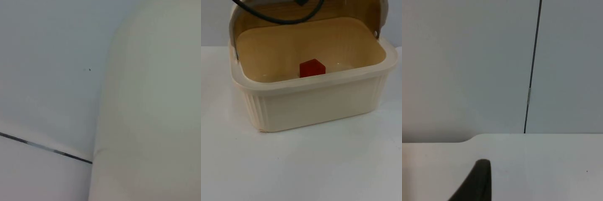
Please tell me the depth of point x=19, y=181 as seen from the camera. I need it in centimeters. Depth: 37.7 cm.
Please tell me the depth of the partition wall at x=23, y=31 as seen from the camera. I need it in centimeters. Depth: 34.7 cm.
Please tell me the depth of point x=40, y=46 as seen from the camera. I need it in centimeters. Depth: 36.9 cm.
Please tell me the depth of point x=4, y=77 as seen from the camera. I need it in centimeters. Depth: 33.7 cm.
